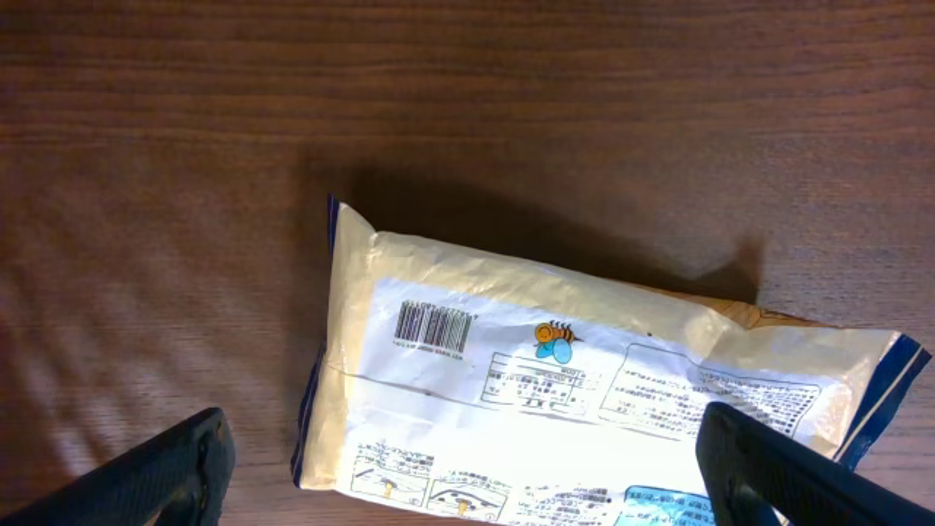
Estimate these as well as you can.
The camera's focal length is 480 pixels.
What is the longest dimension of the barcode in millimeters?
=> 24 mm.
